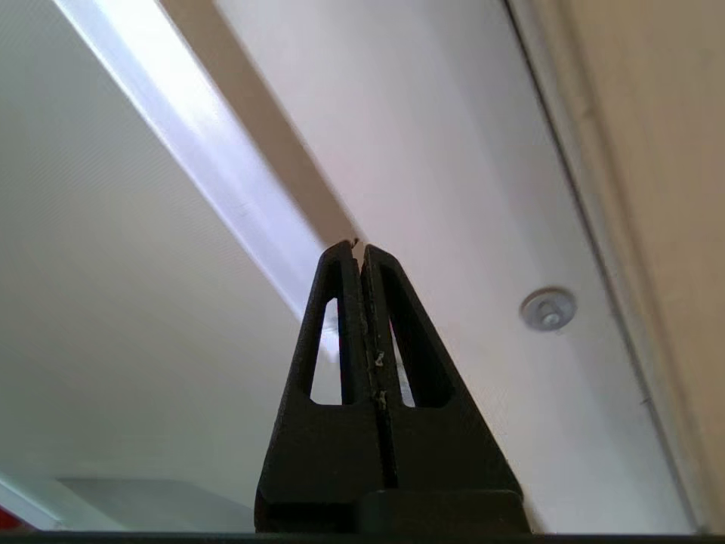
Less than 9.9 centimeters from the camera: is that where the spot at (x=653, y=125) is? Yes or no? Answer: no
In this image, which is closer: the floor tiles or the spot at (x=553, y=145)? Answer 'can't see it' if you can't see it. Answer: can't see it
Depth of the spot at (x=575, y=316) from the viewer? Answer: around 52.7 centimeters
Point to the round grey fitting. Answer 'can't see it' if you can't see it. Answer: (x=547, y=309)
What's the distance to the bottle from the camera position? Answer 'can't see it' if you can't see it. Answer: can't see it
